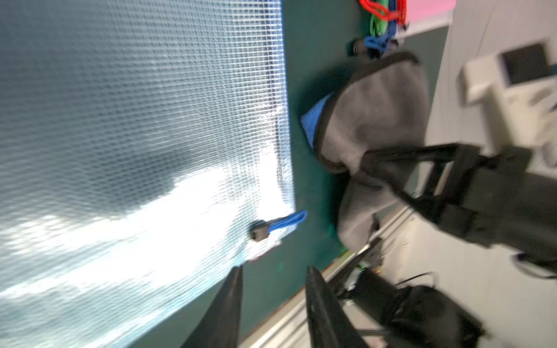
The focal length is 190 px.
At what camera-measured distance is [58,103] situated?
0.273 feet

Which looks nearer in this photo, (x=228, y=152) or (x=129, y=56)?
(x=129, y=56)

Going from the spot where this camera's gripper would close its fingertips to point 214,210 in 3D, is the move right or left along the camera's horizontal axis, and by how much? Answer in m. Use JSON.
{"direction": "left", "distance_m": 0.046}

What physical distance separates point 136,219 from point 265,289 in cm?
14.4

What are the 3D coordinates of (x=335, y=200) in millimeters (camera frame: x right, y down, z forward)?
(72, 35, 241)

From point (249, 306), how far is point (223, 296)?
0.146 meters

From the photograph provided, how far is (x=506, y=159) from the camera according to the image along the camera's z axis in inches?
5.00

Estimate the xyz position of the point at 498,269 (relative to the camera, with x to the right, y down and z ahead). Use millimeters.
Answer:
(473, 199, 415)

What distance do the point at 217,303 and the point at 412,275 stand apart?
685 millimetres

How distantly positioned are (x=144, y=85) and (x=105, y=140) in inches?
1.25

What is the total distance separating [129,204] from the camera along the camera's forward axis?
10.9 cm

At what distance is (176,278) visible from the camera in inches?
5.43

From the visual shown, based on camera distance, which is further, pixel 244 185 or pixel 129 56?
pixel 244 185

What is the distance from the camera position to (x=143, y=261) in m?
0.121

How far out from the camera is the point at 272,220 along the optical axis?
0.182 m

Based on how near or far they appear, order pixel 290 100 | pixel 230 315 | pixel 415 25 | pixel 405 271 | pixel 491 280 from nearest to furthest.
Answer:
pixel 230 315, pixel 290 100, pixel 415 25, pixel 491 280, pixel 405 271

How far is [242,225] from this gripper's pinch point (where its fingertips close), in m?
0.074

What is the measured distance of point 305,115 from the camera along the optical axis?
16.9 centimetres

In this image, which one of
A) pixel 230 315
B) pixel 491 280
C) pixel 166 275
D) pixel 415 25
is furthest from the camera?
pixel 491 280

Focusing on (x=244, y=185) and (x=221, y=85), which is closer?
(x=221, y=85)

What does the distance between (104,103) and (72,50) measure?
0.069 feet

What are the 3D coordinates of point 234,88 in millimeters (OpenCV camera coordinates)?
(-28, -51, 129)

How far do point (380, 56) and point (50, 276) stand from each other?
1.003 feet

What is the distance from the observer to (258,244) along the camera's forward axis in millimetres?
178

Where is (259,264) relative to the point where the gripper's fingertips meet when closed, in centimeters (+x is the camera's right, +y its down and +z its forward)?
(-1.7, 3.4, 9.1)

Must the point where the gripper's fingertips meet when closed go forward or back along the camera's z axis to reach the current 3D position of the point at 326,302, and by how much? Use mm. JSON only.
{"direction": "back", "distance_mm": 25}

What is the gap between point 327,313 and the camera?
0.213 ft
